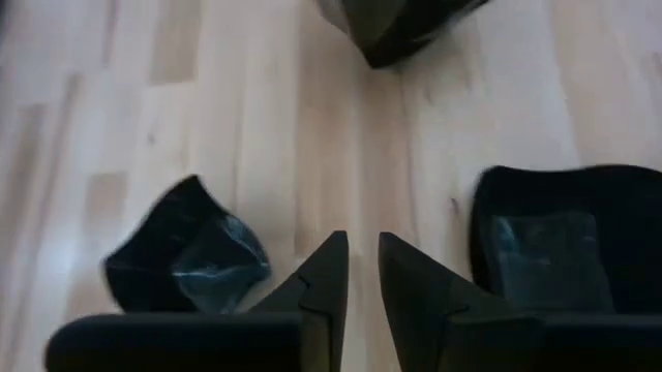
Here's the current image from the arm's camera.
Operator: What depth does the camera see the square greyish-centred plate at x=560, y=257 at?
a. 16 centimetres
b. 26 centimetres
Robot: a.
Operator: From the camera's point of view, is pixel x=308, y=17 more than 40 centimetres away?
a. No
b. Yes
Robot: a.
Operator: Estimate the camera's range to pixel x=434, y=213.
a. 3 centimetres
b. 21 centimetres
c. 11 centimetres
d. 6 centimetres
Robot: b.
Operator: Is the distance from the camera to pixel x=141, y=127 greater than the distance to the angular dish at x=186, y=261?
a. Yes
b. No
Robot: a.
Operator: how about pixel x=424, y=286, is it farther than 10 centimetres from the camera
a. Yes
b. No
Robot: b.
